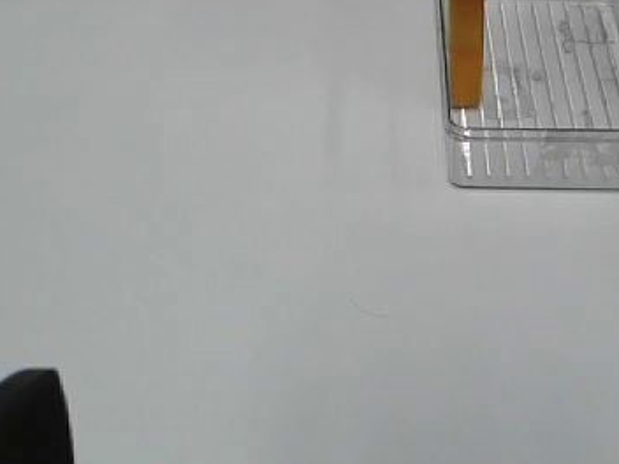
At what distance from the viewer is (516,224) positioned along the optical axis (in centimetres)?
45.7

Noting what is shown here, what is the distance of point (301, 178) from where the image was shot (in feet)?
1.578

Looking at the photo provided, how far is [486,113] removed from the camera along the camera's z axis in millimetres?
511

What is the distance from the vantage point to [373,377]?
1.316 ft

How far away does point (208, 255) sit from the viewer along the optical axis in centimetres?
44.8

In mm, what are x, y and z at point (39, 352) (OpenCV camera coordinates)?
(-123, 55, 416)

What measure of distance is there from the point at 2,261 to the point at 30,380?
35.6 centimetres

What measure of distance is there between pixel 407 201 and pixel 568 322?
4.28 inches

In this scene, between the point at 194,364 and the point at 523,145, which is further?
the point at 523,145

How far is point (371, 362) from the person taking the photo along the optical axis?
40.6 centimetres

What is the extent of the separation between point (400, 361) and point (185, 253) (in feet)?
0.407

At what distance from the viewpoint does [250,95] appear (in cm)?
52.3

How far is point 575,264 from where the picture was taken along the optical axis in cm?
43.9

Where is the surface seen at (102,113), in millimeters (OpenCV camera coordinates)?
(-119, -69, 516)

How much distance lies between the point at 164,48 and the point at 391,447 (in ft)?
0.982

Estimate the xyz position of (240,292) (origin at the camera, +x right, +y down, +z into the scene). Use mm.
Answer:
(-34, 30, 434)

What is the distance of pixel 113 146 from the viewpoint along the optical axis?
0.499 m

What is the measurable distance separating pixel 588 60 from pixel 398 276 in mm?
213

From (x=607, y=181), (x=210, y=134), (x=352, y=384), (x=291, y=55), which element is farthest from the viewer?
(x=291, y=55)

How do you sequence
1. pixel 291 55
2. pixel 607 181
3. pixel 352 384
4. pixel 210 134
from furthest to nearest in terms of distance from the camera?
pixel 291 55
pixel 210 134
pixel 607 181
pixel 352 384

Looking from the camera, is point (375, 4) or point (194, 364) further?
point (375, 4)

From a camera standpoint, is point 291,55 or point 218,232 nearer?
point 218,232

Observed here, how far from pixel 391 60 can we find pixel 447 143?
0.092 m
